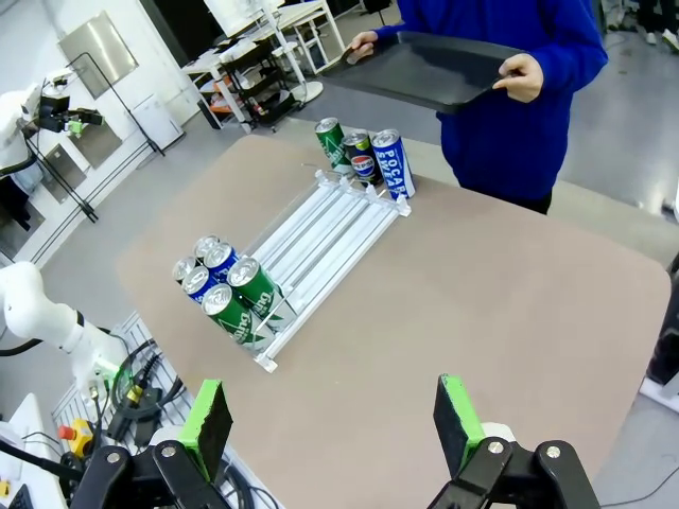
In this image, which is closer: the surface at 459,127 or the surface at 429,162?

the surface at 459,127

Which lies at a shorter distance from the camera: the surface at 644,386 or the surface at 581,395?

the surface at 581,395

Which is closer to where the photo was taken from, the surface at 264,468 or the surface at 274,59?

the surface at 264,468

